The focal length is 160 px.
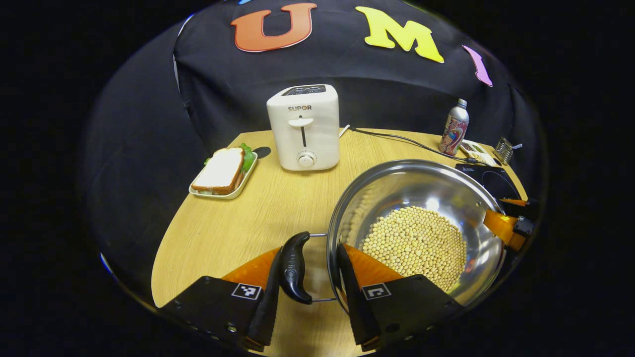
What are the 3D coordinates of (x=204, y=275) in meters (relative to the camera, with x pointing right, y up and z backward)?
(-0.162, -0.154, -0.146)

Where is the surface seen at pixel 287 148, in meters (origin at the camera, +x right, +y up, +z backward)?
(-0.049, 0.066, -0.264)

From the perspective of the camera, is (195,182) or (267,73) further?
(267,73)

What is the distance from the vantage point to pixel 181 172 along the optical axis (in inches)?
17.61

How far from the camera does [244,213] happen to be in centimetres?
23.7

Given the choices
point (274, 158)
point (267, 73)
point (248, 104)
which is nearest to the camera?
point (274, 158)

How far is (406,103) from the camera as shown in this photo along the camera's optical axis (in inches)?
17.91

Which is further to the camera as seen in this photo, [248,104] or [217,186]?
[248,104]

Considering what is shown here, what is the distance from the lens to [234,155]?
29.8 cm

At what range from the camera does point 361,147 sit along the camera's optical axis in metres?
0.37

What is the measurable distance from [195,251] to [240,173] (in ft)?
0.61

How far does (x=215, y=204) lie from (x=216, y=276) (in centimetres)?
15.3

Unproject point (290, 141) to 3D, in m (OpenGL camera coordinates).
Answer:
(-0.042, 0.076, -0.253)

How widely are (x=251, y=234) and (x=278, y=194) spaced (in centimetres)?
9.1

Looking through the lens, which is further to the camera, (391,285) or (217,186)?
(217,186)

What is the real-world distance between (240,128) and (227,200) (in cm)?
40.2

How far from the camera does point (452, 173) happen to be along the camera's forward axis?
0.604 ft

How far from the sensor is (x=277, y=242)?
0.648 ft

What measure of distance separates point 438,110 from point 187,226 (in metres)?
0.90

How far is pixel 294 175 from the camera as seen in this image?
11.90 inches

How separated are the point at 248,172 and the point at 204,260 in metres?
0.20

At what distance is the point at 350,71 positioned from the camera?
0.40 m

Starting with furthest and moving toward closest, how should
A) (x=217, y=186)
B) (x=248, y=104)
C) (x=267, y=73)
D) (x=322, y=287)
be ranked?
(x=248, y=104)
(x=267, y=73)
(x=217, y=186)
(x=322, y=287)
